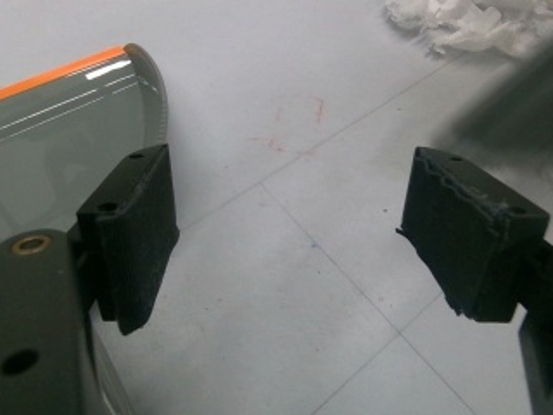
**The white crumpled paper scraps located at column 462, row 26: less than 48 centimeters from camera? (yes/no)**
Yes

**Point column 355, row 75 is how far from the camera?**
23.2 centimeters

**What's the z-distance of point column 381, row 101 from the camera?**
22.1 centimeters

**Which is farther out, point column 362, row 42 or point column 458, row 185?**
Point column 362, row 42

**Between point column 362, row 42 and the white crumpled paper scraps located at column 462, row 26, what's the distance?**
7.2 centimeters

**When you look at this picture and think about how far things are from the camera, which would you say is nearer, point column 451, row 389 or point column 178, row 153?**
Point column 451, row 389

